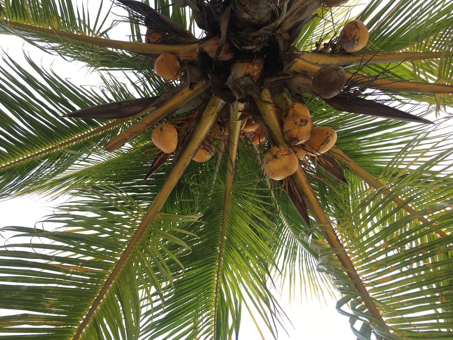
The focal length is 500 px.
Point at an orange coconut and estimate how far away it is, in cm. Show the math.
Location: (280, 163)
Opposite edges: (262, 166), (298, 159)
Size in pixels = sqrt((298 - 262)^2 + (166 - 159)^2) = 37 px
Real size ≈ 20.4 cm
Distance = focal length * real size / size in pixels = 500 * 20.4 / 37 = 275.7 cm
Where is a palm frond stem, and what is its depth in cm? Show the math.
Location: (315, 204)
Opposite edges: (261, 93), (382, 326)
Size in pixels = sqrt((382 - 261)^2 + (326 - 93)^2) = 263 px
Real size ≈ 153.6 cm
Distance = focal length * real size / size in pixels = 500 * 153.6 / 263 = 292.0 cm
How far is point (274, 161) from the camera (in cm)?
282.1
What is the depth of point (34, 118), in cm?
332.3
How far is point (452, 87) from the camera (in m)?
2.872
